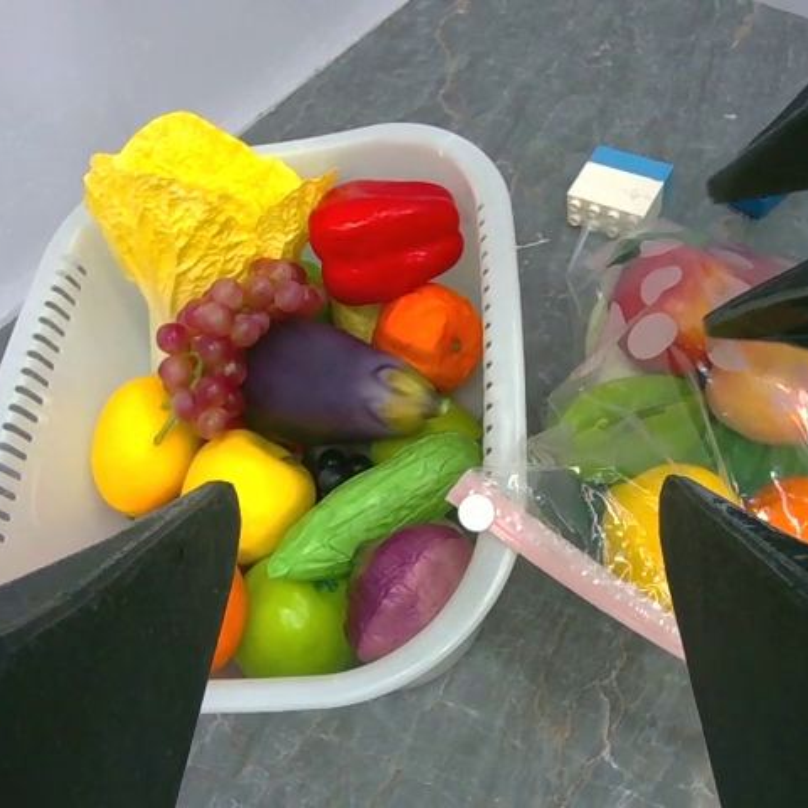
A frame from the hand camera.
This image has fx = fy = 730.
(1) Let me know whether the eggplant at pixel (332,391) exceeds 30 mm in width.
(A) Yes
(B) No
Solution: A
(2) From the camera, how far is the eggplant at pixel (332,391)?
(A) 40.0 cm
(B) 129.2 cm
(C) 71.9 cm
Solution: A
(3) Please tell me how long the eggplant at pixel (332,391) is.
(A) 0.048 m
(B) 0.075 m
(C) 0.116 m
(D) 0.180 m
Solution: C
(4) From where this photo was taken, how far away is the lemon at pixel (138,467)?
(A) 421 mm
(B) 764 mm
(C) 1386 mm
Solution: A
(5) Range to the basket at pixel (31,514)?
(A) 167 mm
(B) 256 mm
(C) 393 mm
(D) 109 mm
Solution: C
